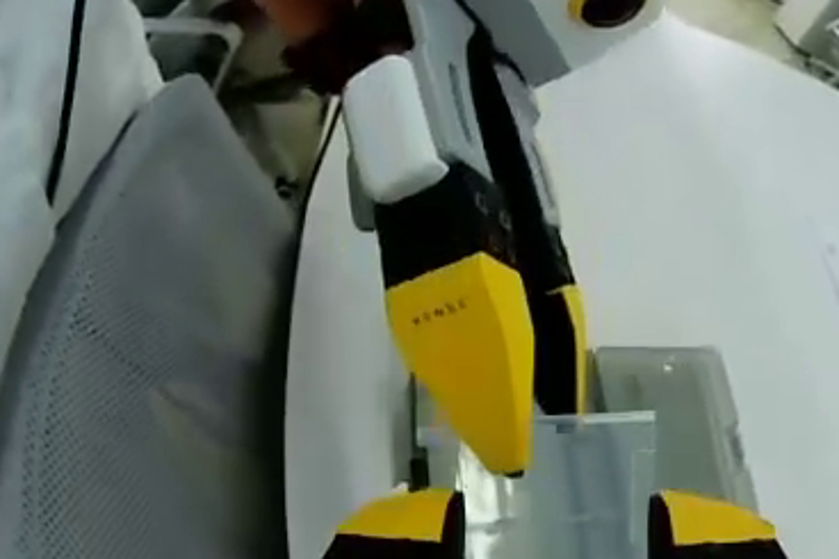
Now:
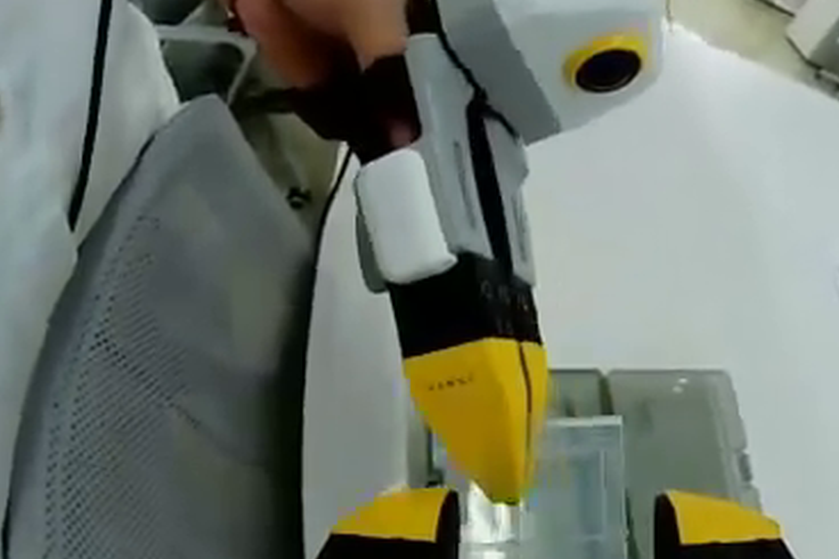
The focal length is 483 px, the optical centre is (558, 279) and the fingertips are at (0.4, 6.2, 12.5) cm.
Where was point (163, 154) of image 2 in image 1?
[144, 131]
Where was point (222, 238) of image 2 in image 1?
[206, 217]
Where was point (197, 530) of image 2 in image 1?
[180, 514]
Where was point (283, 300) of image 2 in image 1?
[268, 280]
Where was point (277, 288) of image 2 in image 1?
[261, 268]
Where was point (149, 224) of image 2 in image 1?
[130, 201]
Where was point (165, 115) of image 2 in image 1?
[147, 94]
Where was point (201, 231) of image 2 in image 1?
[185, 210]
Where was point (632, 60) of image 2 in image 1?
out of view
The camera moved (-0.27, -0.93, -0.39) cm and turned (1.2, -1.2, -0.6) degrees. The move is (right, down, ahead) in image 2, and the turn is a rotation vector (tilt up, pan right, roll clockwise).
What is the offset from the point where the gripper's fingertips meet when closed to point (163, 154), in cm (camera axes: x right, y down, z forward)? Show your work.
Same point in image 1: (144, 131)
Lens distortion: too large to triangulate
Depth ≈ 18.0 cm
Right of the camera ≈ -20.3 cm
Down from the camera ≈ -6.4 cm
From the fingertips = (right, down, depth) - fingertips = (-20.3, -6.4, 18.0) - (0.4, 6.2, 12.5) = (-20.7, -12.6, 5.5) cm
Between the fingers? no
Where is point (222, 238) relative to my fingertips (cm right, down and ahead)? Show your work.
Same point in image 1: (206, 217)
Lens distortion: too large to triangulate
Depth ≈ 23.5 cm
Right of the camera ≈ -19.9 cm
Down from the camera ≈ -2.4 cm
From the fingertips = (right, down, depth) - fingertips = (-19.9, -2.4, 23.5) - (0.4, 6.2, 12.5) = (-20.3, -8.6, 11.0) cm
Between the fingers? no
